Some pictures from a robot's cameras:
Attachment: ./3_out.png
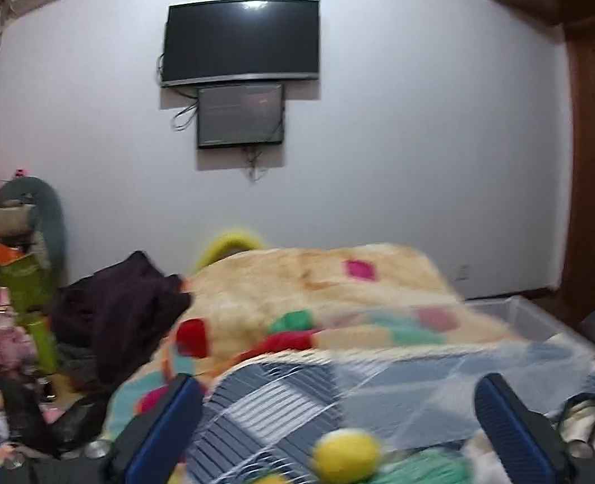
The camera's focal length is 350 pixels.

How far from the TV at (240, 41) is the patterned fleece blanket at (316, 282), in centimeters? 121
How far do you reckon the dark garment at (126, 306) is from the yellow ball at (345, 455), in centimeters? 63
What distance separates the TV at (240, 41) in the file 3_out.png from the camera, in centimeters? 138
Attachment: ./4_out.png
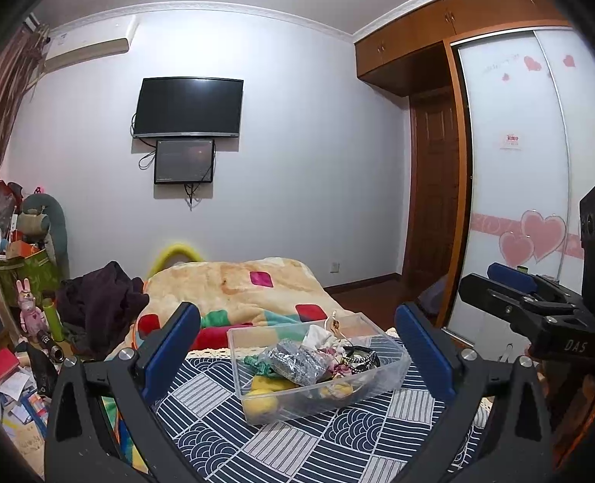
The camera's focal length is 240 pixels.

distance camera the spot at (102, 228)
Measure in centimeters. 117
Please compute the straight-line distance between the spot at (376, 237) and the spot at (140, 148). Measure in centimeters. 213
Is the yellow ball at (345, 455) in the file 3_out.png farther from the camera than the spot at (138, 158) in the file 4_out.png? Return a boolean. False
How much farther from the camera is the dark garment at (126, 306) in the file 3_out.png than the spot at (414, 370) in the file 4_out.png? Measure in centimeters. 34
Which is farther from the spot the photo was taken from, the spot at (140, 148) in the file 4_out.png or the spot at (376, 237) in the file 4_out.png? spot at (376, 237) in the file 4_out.png
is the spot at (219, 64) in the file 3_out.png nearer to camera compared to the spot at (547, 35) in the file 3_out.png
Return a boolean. True
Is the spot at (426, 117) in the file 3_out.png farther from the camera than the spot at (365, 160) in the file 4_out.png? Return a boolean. False
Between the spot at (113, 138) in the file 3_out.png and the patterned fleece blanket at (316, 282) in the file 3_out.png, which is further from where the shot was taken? spot at (113, 138) in the file 3_out.png
